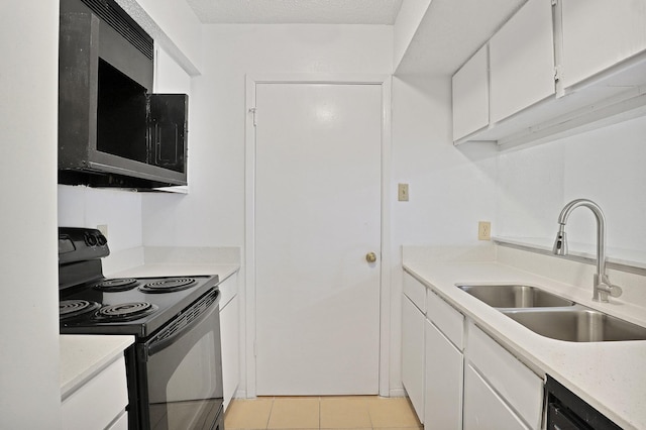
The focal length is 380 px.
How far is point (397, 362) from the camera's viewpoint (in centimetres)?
241

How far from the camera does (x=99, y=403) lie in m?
0.94

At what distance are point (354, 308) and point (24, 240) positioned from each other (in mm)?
2016

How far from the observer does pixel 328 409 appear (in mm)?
2268

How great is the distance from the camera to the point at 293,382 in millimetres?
2410

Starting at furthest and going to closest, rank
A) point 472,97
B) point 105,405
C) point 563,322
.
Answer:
point 472,97, point 563,322, point 105,405

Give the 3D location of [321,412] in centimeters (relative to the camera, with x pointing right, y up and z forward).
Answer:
(-1, -118, 224)

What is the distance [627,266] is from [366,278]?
52.7 inches

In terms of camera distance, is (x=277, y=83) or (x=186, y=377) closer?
(x=186, y=377)

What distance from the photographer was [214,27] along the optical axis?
93.3 inches

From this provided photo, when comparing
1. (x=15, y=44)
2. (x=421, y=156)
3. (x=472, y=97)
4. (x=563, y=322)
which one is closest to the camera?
(x=15, y=44)

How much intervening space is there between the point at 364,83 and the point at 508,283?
1.44 metres

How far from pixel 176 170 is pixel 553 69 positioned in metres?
1.57

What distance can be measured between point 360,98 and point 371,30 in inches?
16.8

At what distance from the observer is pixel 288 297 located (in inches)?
94.5

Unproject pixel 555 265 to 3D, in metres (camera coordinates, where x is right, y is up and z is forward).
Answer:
(1.12, -0.25, 1.81)

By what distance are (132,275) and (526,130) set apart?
7.43 feet

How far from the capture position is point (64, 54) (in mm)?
985

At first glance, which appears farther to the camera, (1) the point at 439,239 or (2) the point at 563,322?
(1) the point at 439,239

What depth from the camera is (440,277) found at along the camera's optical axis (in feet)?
6.36

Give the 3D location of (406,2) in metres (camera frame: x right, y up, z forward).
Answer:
(0.45, 1.14, 2.01)

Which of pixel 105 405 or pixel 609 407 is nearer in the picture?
pixel 609 407

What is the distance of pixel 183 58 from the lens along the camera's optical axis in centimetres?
210
